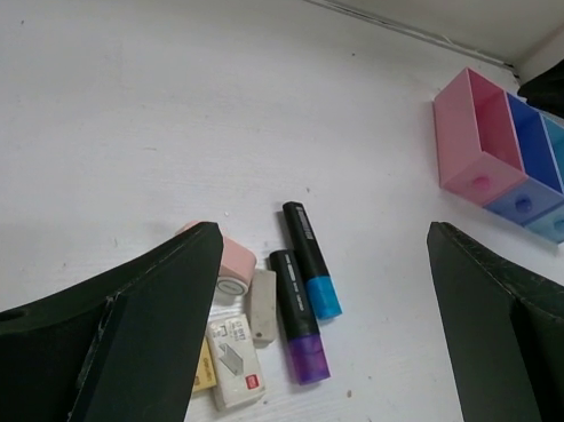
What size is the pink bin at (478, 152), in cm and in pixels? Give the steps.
Real size ≈ 17.5 cm
Opposite edges: (457, 77), (489, 202)
Size in pixels = √((489 − 457)² + (202 − 77)²) = 129 px
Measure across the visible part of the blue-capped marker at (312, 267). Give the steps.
Real size ≈ 10.5 cm
Opposite edges: (290, 203), (330, 318)
Size in pixels = √((330 − 290)² + (318 − 203)²) = 122 px
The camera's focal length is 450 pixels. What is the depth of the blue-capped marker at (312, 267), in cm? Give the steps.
Depth = focal length × real size ÷ size in pixels = 450 × 10.5 ÷ 122 = 38.7 cm
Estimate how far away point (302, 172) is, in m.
0.440
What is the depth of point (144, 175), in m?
0.347
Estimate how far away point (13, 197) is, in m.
0.289
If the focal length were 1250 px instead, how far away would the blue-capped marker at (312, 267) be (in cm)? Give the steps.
Depth = focal length × real size ÷ size in pixels = 1250 × 10.5 ÷ 122 = 107.6 cm
